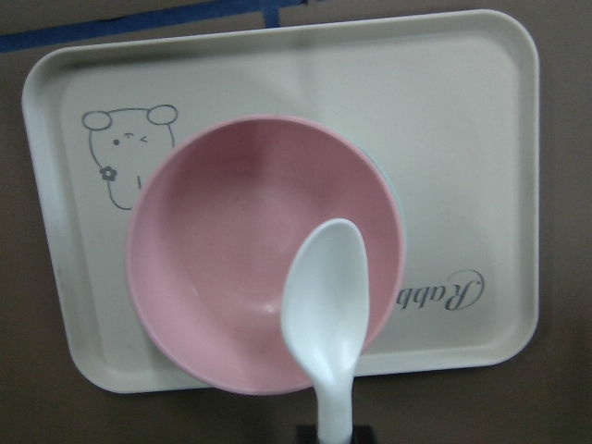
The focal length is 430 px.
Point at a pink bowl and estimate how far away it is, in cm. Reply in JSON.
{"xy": [225, 213], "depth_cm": 25.3}
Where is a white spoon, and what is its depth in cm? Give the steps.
Location: (326, 304)
Opposite edges: (282, 331), (365, 331)
Span in the image = 365 - 282 = 83 px
Actual span ≈ 3.5 cm
Depth = focal length × actual span / span in the image = 430 × 3.5 / 83 = 18.1 cm
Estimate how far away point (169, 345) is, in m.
0.21
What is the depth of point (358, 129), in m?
0.27
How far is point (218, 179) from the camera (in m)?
0.24
